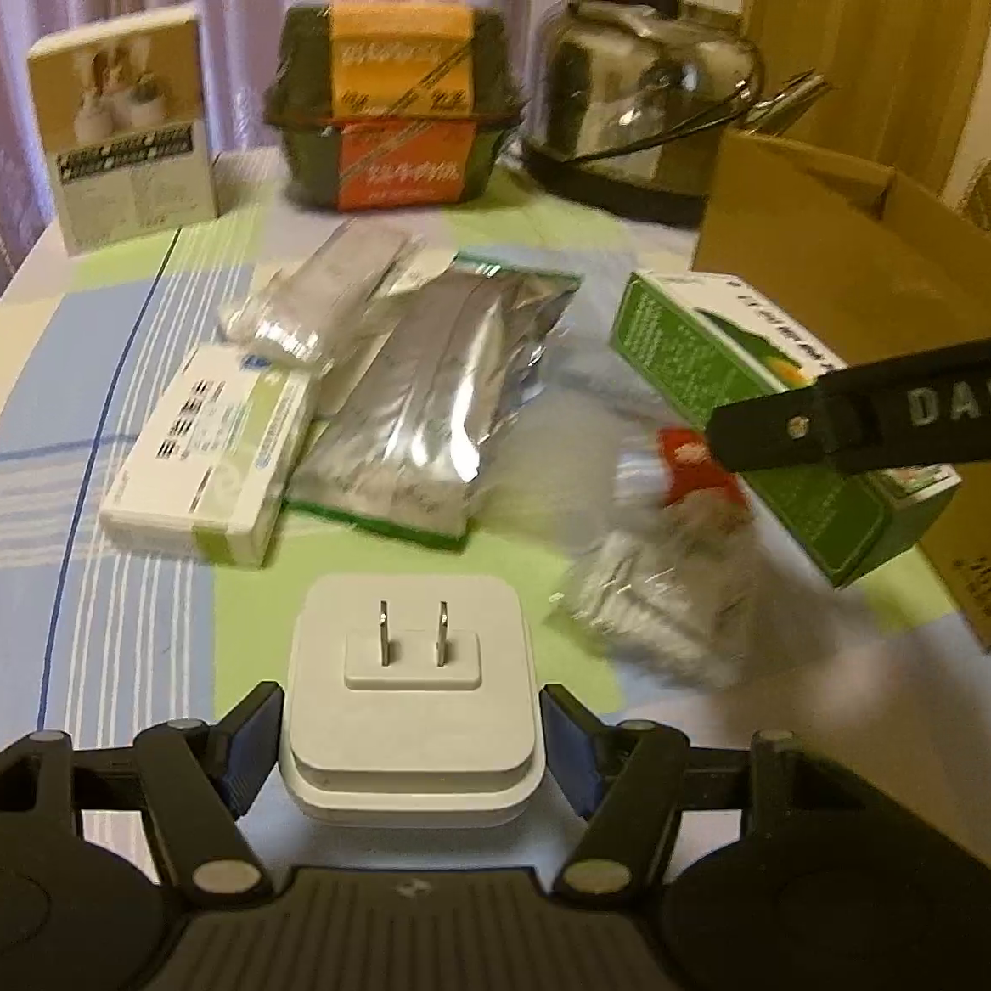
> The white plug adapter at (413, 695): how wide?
55 mm.
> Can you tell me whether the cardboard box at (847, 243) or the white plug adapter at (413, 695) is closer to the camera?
The white plug adapter.
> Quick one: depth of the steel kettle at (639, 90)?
397 mm.
